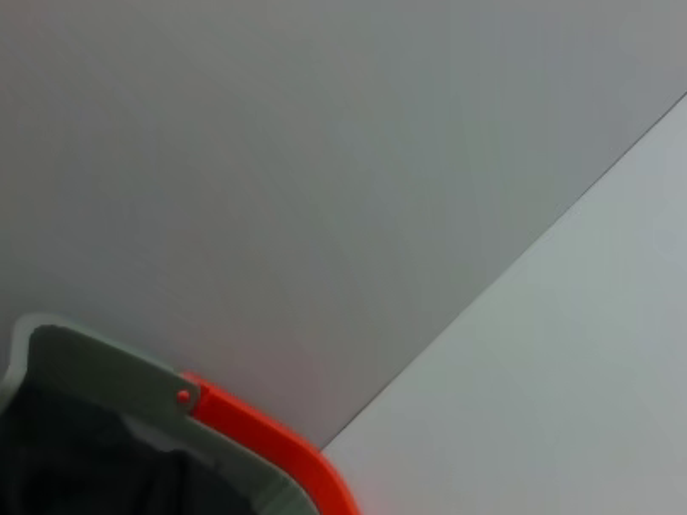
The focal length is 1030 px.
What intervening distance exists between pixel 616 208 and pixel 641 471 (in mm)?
194

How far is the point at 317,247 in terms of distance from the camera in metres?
0.682

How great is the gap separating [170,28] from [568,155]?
27.3 centimetres

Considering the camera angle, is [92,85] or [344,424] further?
[344,424]

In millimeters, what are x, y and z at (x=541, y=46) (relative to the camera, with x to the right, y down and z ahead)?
(123, -131, 640)

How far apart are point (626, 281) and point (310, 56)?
0.787 ft

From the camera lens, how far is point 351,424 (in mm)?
779

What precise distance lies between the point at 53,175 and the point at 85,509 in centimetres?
20.2

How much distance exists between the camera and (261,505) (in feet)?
2.497

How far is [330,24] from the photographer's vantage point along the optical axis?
23.77 inches

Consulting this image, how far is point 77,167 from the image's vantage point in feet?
2.021

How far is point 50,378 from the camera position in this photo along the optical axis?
63.4 centimetres

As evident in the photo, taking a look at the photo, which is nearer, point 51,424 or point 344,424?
point 51,424

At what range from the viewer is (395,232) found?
69.1 cm

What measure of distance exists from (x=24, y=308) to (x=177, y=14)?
0.208 metres

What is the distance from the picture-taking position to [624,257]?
65.4 centimetres

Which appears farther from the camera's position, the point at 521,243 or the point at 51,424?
the point at 521,243

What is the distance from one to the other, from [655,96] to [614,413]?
0.222 m

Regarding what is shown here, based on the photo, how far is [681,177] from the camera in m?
0.652

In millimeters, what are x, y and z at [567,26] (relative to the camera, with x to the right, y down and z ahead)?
(138, -142, 636)

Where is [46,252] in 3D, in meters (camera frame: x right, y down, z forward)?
(-0.177, -0.002, 0.639)
